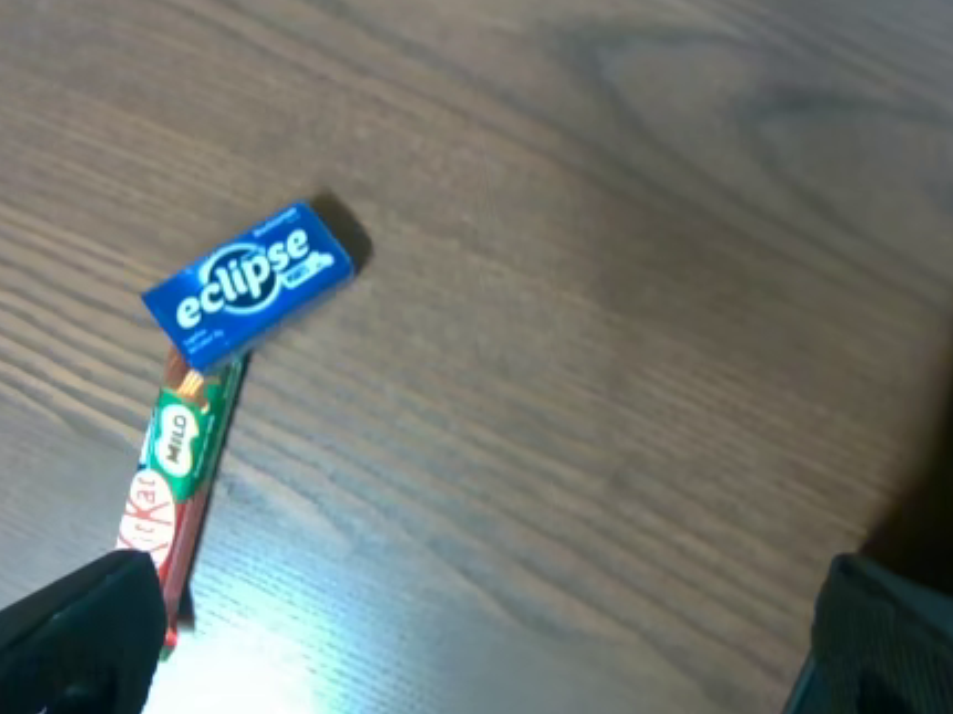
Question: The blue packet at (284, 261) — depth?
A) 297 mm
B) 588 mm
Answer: A

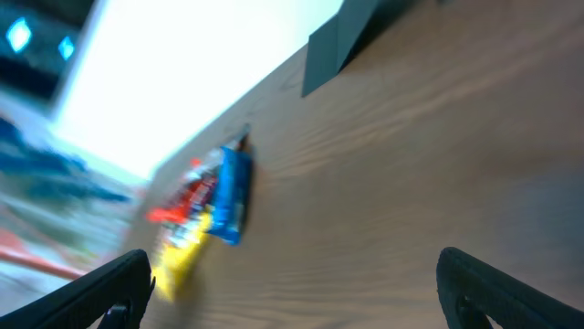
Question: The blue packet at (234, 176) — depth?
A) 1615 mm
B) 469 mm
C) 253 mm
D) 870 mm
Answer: B

